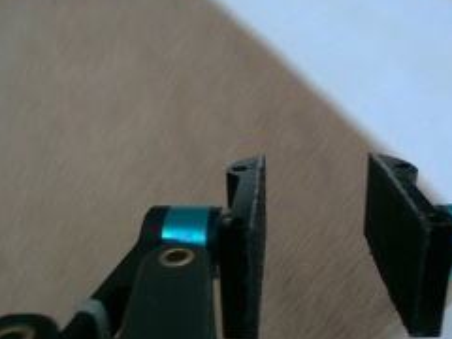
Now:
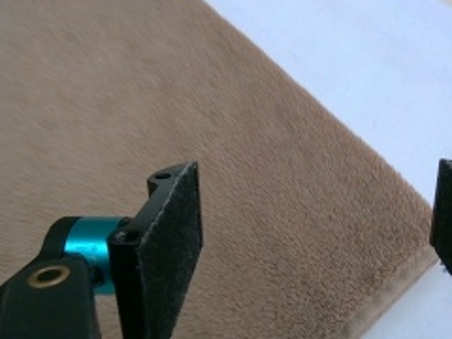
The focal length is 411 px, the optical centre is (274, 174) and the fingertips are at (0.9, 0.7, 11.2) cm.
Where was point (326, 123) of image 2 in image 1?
[347, 130]
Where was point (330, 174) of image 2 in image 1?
[350, 184]
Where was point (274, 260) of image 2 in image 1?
[282, 284]
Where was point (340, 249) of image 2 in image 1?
[355, 271]
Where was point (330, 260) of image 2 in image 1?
[344, 284]
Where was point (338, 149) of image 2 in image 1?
[359, 157]
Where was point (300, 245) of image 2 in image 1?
[311, 267]
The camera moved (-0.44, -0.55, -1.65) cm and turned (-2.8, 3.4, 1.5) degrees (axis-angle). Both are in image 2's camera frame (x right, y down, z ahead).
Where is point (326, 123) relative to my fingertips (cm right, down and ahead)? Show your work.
Match in image 1: (347, 130)
Lens distortion: small
With the camera's turn undone = (347, 130) rotated by (2.8, -3.4, -1.5) degrees = (321, 108)
Shift in y = 108 - 123 = -15 px
Pixels from centre = 108 - 174 = -66 px
Depth = (focal length × move down - pixels from centre × move ahead) / shift = (411 × (-0.55) - (-66) × (-1.65)) / (-15) = (-226.05 - 108.9) / (-15) = -334.95 / (-15) = 22.3 cm
Right of the camera = (x - centre x) × depth / focal length = (326 - 274) × 22.3 / 411 = 2.8 cm
Down from the camera = (y - centre y) × depth / focal length = (123 - 174) × 22.3 / 411 = -2.8 cm
Offset = (right, down, depth) - fingertips = (2.8, -2.8, 22.3) - (0.9, 0.7, 11.2) = (1.9, -3.5, 11.1) cm
Between the fingers? no
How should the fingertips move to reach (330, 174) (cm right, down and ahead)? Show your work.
Match in image 1: (350, 184)
Lens distortion: small
With the camera's turn undone = (350, 184) rotated by (2.8, -3.4, -1.5) degrees = (325, 162)
Shift in y = 162 - 174 = -12 px
Pixels from centre = 162 - 174 = -12 px
Depth = (focal length × move down - pixels from centre × move ahead) / shift = (411 × (-0.55) - (-12) × (-1.65)) / (-12) = (-226.05 - 19.8) / (-12) = -245.85 / (-12) = 20.5 cm
Right of the camera = (x - centre x) × depth / focal length = (330 - 274) × 20.5 / 411 = 2.8 cm
Down from the camera = (y - centre y) × depth / focal length = (174 - 174) × 20.5 / 411 = 0.0 cm
Offset = (right, down, depth) - fingertips = (2.8, 0.0, 20.5) - (0.9, 0.7, 11.2) = (1.9, -0.7, 9.3) cm
Between the fingers? no
